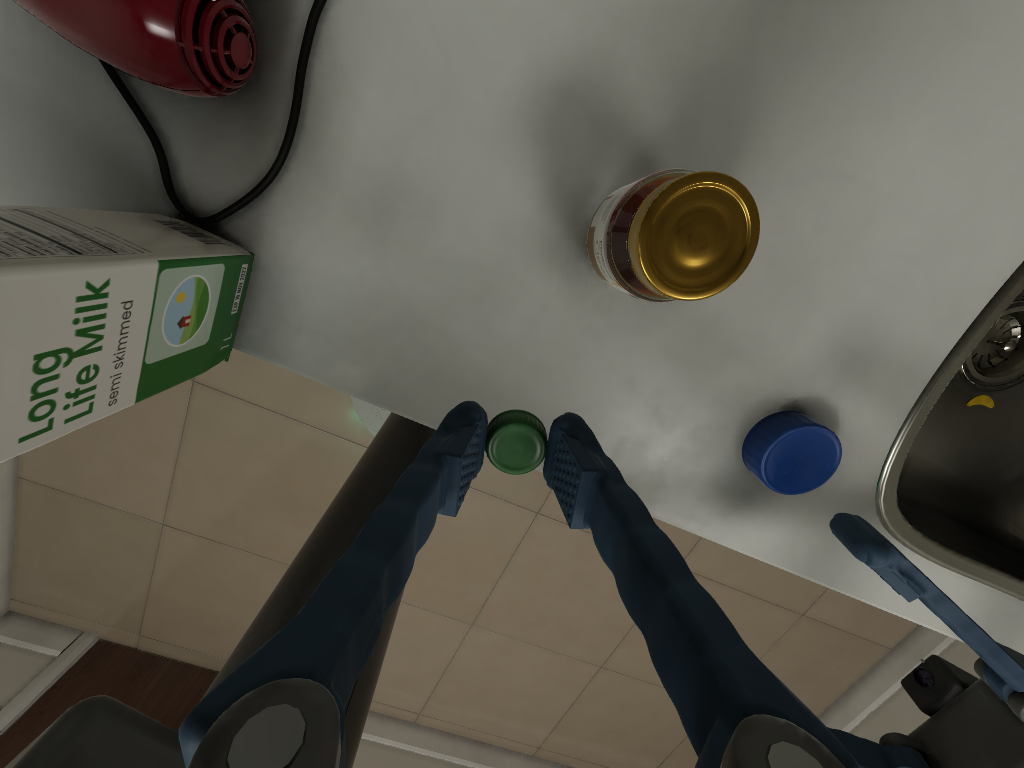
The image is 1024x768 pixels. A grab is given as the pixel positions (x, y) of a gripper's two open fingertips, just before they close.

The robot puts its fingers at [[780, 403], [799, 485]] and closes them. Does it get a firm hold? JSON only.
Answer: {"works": true}

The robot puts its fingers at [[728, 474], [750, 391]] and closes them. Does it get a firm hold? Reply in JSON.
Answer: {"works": false, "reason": "slips"}

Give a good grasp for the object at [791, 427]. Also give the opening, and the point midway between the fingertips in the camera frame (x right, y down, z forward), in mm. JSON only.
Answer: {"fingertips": [[745, 483], [824, 409]], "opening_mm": 85, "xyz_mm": [225, 53, 333]}

